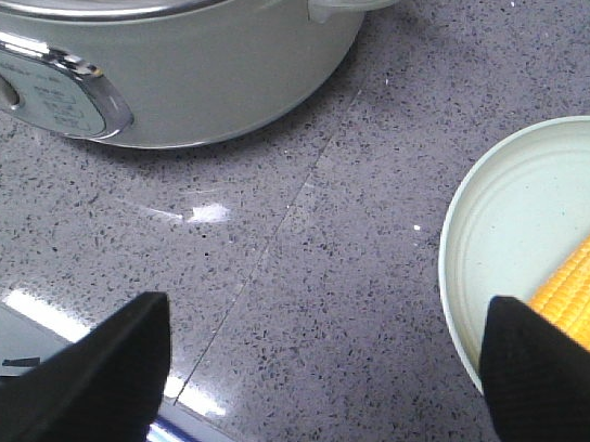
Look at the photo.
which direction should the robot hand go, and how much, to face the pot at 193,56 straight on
left: 55 mm, up: 46 mm
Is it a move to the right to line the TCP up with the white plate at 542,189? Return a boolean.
true
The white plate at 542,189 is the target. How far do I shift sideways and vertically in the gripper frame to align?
right: 130 mm, down: 39 mm
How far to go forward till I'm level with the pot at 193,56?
129 mm
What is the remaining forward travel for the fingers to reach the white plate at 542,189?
203 mm
